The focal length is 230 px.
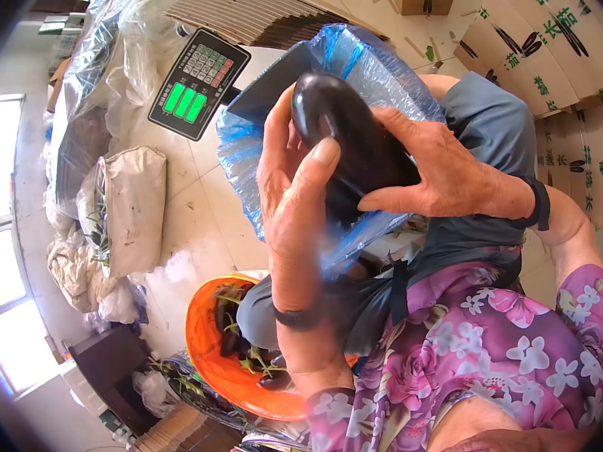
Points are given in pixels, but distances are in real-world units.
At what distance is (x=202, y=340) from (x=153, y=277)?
25.36 inches

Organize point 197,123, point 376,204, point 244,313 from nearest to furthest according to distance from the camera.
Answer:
point 376,204 → point 244,313 → point 197,123

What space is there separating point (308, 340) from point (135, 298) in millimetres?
1628

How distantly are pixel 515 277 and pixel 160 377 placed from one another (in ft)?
7.29

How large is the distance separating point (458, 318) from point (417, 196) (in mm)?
184

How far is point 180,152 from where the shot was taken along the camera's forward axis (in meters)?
0.89

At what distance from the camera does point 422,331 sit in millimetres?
268

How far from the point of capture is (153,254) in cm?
97.2

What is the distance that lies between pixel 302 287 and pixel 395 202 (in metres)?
0.13

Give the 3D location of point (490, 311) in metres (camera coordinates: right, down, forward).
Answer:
(0.220, 0.106, 0.192)

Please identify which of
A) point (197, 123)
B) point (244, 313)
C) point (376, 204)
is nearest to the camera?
point (376, 204)

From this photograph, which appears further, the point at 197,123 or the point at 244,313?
the point at 197,123

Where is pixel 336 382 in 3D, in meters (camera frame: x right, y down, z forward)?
(0.043, 0.214, 0.259)

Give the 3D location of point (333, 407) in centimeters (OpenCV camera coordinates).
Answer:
(3.3, 21.5, 21.0)

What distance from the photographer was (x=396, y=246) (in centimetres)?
65.7

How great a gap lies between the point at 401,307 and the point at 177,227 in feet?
3.22

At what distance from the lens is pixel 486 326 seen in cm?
17.9

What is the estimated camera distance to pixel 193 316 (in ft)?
2.41

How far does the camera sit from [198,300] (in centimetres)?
72.0

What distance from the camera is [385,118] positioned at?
0.544 feet

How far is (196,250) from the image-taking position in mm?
967
